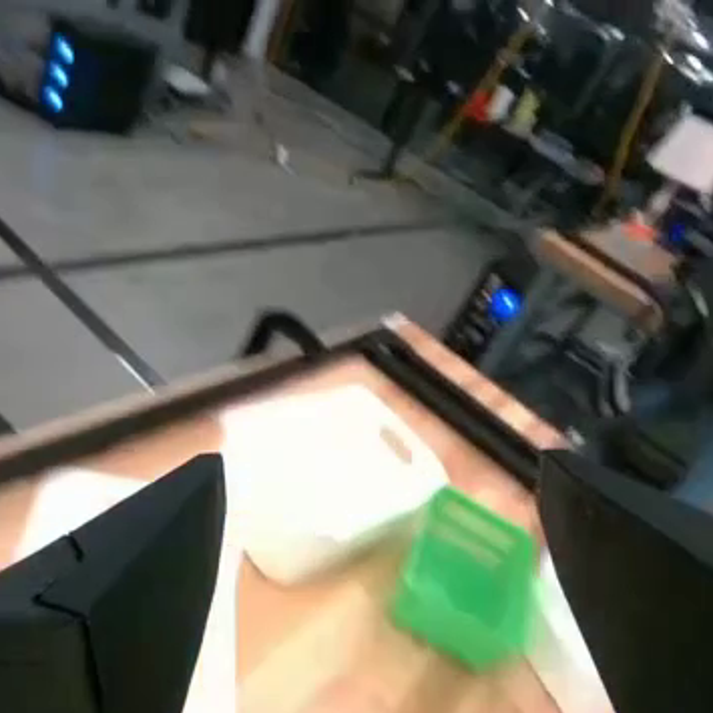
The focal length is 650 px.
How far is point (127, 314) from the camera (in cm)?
221.9
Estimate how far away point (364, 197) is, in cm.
435.2
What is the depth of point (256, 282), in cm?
279.1
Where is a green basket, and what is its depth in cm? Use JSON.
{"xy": [456, 613], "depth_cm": 52.5}
